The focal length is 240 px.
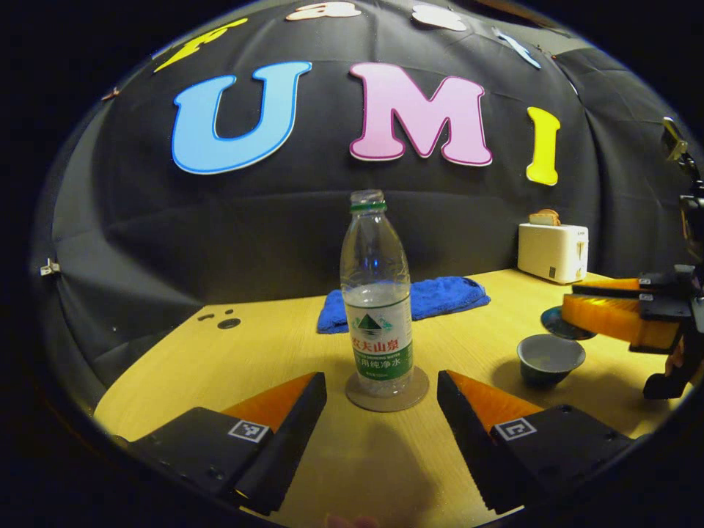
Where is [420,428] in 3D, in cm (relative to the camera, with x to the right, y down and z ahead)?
(5.6, 16.8, 15.7)

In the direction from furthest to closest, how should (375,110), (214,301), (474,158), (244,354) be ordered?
(214,301) > (474,158) > (375,110) > (244,354)

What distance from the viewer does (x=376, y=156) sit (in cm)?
42.9

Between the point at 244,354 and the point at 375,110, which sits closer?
the point at 244,354

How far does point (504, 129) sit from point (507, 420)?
2.300ft

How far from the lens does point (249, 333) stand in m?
0.383

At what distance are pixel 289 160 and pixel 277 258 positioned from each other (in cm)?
22.8

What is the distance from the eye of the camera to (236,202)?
430mm

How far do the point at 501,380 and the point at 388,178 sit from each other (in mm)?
445

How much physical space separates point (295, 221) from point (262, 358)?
11.63 inches

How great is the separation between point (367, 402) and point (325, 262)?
0.352m

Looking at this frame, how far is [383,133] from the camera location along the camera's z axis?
41.5 cm

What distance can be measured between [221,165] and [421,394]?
0.535 meters

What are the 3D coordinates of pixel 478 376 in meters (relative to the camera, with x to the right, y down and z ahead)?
(0.141, 0.147, 0.214)

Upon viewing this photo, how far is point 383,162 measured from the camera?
44.2 centimetres

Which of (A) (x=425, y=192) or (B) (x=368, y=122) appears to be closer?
(B) (x=368, y=122)

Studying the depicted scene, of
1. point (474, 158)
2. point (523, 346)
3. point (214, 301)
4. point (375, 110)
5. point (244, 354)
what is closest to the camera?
point (523, 346)

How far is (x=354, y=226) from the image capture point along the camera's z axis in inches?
7.10

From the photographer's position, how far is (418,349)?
0.298 metres

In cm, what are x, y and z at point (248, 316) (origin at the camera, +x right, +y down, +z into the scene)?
(-21.8, 12.1, 45.4)

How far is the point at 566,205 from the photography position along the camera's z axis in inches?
20.95

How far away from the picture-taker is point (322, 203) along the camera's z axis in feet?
1.497

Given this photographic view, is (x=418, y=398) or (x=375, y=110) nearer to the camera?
(x=418, y=398)
